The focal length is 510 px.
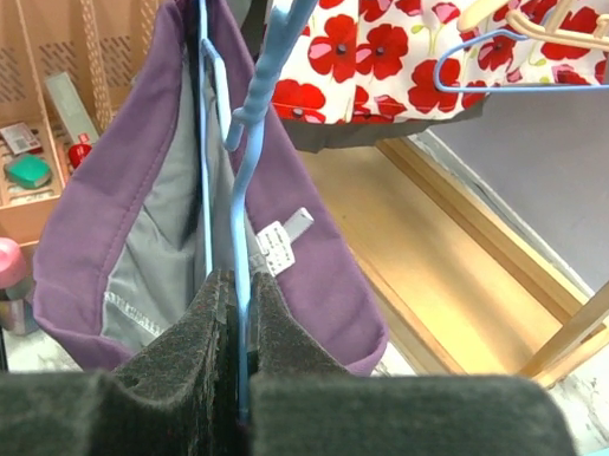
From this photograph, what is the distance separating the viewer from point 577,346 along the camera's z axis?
0.599 meters

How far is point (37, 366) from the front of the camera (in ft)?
1.722

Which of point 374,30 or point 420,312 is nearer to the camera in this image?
point 374,30

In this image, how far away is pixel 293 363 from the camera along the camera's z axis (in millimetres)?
82

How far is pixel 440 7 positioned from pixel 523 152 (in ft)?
1.203

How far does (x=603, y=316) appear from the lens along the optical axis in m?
0.503

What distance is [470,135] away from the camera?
2.893 feet

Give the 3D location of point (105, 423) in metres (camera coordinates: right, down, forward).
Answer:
(-0.014, 0.013, 0.035)

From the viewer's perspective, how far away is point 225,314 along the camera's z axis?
4.17 inches

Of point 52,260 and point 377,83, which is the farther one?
point 377,83

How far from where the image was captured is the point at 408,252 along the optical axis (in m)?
0.727

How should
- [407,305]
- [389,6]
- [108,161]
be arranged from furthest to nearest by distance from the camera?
1. [407,305]
2. [389,6]
3. [108,161]

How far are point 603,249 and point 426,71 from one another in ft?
1.284

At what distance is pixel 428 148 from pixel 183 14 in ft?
2.253

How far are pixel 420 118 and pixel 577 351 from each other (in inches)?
12.38

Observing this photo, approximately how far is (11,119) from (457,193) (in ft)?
2.215

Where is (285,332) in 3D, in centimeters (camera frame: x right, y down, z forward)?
(-0.4, 1.9, 9.6)

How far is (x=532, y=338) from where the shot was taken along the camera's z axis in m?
0.665

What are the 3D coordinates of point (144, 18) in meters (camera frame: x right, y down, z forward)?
(-0.227, -0.299, 0.706)

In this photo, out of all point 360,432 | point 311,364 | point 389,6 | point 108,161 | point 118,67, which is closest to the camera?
point 360,432

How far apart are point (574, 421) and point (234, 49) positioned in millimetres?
568

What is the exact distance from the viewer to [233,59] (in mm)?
286
